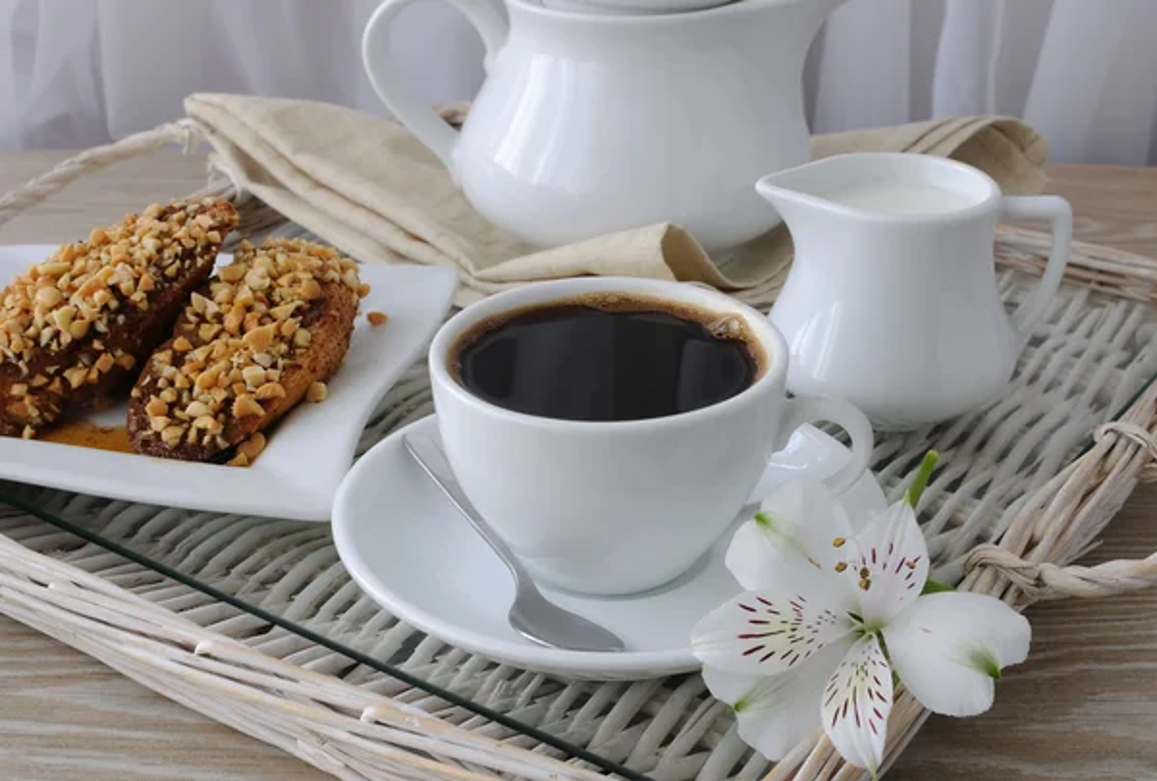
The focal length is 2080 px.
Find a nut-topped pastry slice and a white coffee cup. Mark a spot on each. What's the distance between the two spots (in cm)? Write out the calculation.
Nut-topped pastry slice: at (245, 351), depth ≈ 63.3 cm
White coffee cup: at (627, 463), depth ≈ 51.1 cm
Offset across the image ≈ 11.7 cm
Depth offset = 63.3 − 51.1 = 12.2 cm
Distance = √(offset across the image² + depth offset²) = √(11.7² + 12.2²) = 16.9 cm
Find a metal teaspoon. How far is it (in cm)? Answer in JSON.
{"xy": [527, 594], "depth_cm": 54.0}
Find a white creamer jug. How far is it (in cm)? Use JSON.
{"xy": [903, 282], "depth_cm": 61.2}
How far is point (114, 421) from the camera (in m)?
0.651
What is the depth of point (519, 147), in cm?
72.3
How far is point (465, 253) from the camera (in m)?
0.753
